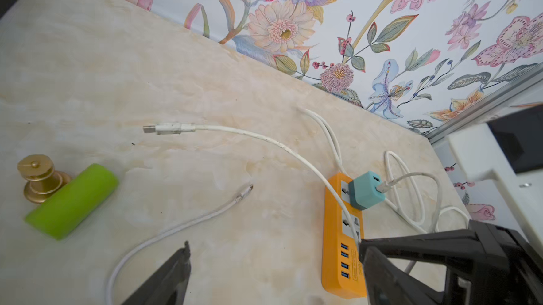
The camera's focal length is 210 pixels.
Taking error as where the robot ended minus where it should be, in image x increasing rightward: if it should be at the teal charger block located at (366, 197) but ended at the green cylinder located at (59, 215), is the error negative or positive?

Negative.

Which of the orange power strip located at (343, 280) or the green cylinder located at (59, 215) would a right-to-left scan of the image pass over first?

The orange power strip.

In a camera coordinate system whose z axis points into the scene, would the teal charger block located at (366, 197) sit at a higher z than the green cylinder located at (59, 215)?

Yes.

Seen from the wrist camera, if the gripper carried a box over to the orange power strip located at (343, 280), which way would the gripper move, left or right?

Right.

In a depth map coloured red for near and blue for far, would the green cylinder located at (59, 215) be redder than the teal charger block located at (366, 197)?

Yes.

Of two statements, 'the teal charger block located at (366, 197) is left of the centre' and 'the teal charger block located at (366, 197) is right of the centre', which is true, the first or the second?

The second.

